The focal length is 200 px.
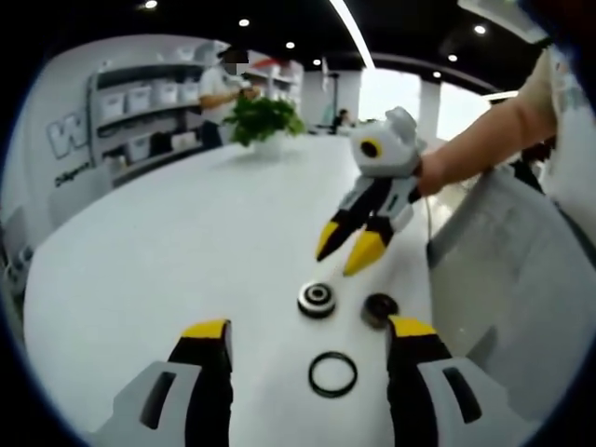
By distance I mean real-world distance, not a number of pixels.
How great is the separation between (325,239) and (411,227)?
0.243 m

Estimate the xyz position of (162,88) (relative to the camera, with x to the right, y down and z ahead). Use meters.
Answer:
(-1.462, -1.449, 1.248)

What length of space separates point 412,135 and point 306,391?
0.283 meters

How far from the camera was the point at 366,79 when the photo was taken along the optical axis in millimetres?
3699

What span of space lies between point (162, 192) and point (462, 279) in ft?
2.656

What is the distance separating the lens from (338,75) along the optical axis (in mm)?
1653

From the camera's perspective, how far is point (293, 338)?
181 mm

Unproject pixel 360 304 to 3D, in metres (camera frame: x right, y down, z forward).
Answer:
(0.068, 0.091, 0.219)

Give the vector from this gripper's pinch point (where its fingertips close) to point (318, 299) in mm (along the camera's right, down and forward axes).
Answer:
(12, 17, 85)

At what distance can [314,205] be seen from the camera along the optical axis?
438mm

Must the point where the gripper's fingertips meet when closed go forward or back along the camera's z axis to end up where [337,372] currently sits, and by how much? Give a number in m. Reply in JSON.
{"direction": "forward", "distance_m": 0.033}

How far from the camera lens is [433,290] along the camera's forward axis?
0.856 ft

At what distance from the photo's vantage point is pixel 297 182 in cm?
56.5

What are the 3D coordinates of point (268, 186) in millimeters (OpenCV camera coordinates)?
(-98, -115, 534)

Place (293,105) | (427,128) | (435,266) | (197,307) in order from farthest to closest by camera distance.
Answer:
(427,128) > (293,105) > (435,266) > (197,307)

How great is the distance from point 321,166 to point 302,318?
628 millimetres

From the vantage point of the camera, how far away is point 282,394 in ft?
0.423

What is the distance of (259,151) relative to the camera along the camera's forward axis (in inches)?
31.92

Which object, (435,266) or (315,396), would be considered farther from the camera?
(435,266)

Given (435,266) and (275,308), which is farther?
(435,266)

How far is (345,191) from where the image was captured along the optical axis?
0.511 metres

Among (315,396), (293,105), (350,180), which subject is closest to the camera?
(315,396)

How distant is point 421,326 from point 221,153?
120.6 centimetres

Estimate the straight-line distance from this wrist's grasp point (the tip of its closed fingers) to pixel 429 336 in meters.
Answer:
0.073

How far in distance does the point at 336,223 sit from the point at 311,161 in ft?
2.048

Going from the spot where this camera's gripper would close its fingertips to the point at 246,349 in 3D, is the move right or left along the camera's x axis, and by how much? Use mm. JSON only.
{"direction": "left", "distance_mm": 62}

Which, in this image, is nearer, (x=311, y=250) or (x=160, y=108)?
(x=311, y=250)
